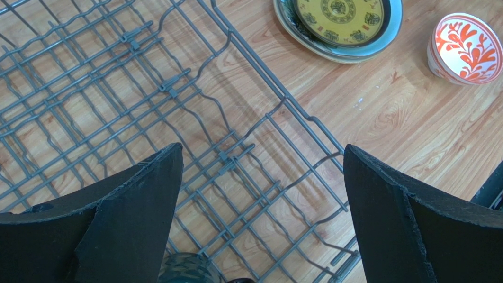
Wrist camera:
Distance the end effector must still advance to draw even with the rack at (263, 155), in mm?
138 mm more.
